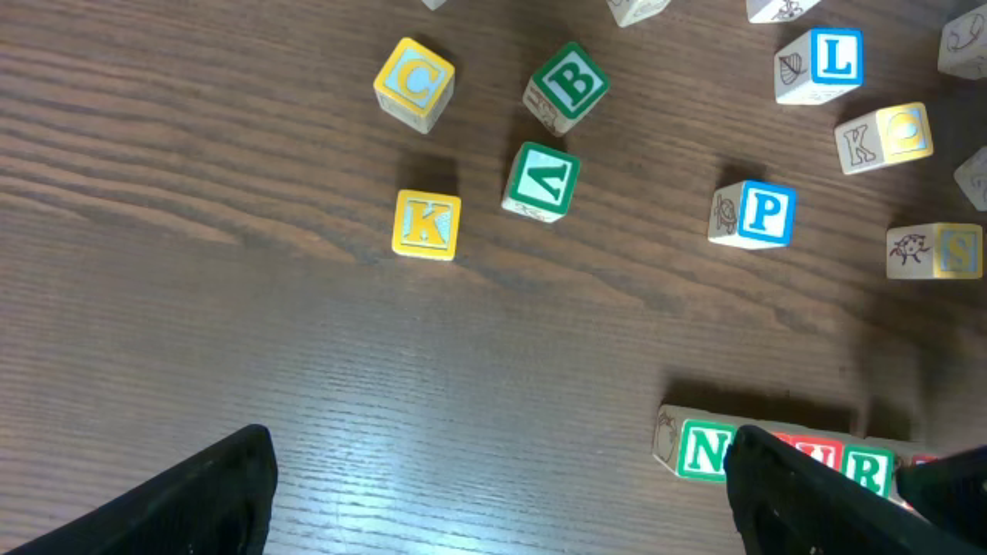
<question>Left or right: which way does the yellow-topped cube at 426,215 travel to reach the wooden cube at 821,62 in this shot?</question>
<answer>Right.</answer>
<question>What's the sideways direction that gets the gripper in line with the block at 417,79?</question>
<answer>Left.</answer>
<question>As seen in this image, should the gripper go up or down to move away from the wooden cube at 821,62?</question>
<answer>Down.</answer>
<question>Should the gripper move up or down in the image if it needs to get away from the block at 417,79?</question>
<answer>Down.</answer>
